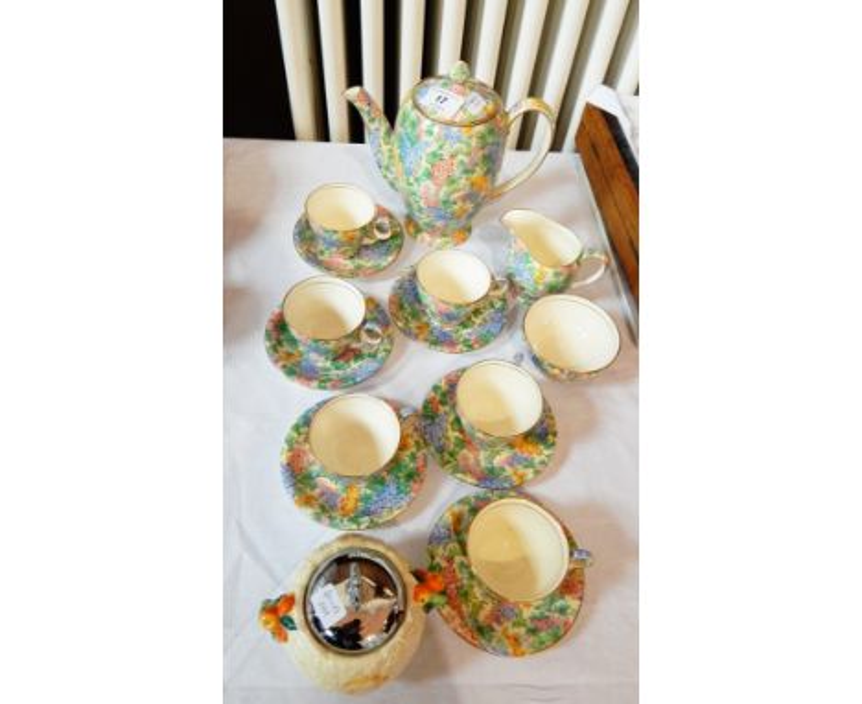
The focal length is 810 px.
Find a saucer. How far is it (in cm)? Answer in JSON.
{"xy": [496, 612], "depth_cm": 57.9}
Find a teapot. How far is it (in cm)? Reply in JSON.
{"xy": [446, 150], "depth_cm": 67.0}
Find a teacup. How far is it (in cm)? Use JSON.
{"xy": [520, 550], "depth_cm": 61.6}
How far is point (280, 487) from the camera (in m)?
0.625
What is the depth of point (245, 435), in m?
0.646
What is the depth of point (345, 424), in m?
0.644
